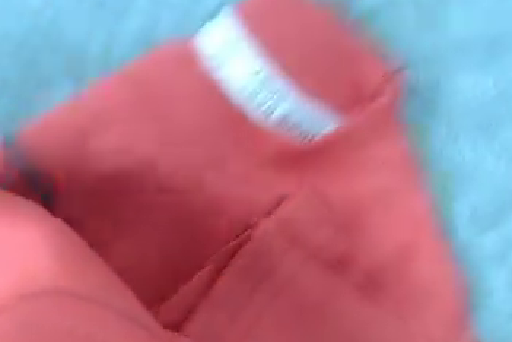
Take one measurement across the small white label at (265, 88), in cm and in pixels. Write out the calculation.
Physical size ≈ 5.0 cm
Opposite edges: (204, 26), (313, 138)
Size in the image = √((313 - 204)² + (138 - 26)²) = 156 px
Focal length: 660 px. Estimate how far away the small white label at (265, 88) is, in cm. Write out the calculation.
Depth = focal length · physical size / size in the image = 660 · 5.0 / 156 = 21.2 cm
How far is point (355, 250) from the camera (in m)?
0.199
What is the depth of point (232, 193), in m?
0.197
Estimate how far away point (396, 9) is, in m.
0.219
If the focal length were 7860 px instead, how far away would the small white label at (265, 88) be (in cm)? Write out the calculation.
Depth = focal length · physical size / size in the image = 7860 · 5.0 / 156 = 251.9 cm
